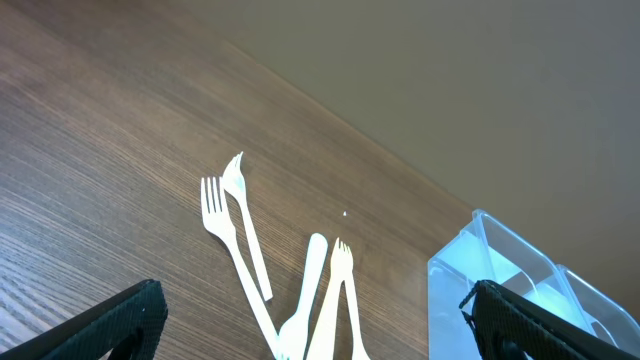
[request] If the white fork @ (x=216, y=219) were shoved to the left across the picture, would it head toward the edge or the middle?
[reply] the edge
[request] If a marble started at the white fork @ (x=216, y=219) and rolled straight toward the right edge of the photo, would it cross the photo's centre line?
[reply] yes
